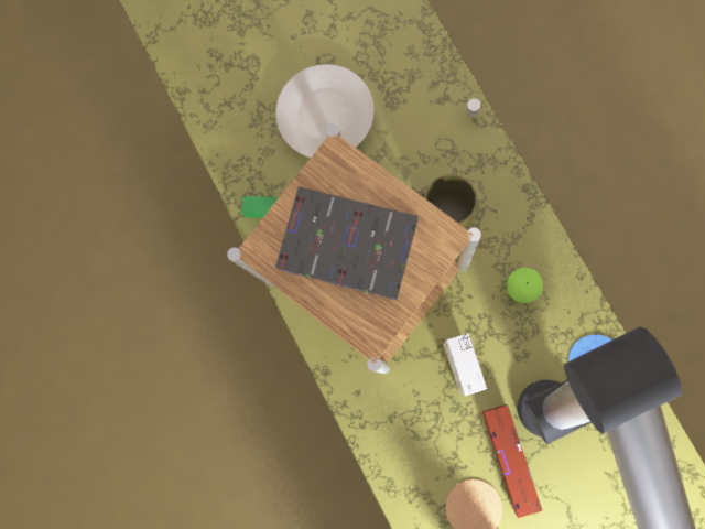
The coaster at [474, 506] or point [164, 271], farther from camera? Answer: point [164, 271]
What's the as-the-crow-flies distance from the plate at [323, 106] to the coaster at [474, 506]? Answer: approximately 0.79 m
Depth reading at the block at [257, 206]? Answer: approximately 1.44 m
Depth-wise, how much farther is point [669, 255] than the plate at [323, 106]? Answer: approximately 0.55 m
